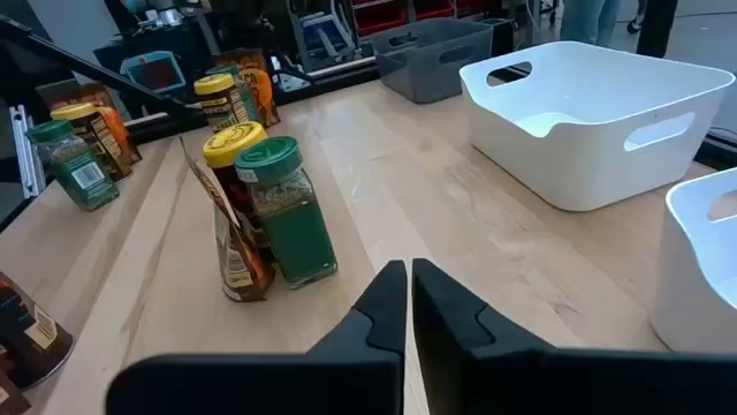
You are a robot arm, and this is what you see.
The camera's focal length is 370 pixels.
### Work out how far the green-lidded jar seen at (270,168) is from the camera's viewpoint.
235 mm

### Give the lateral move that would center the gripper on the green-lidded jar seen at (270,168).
74 mm left

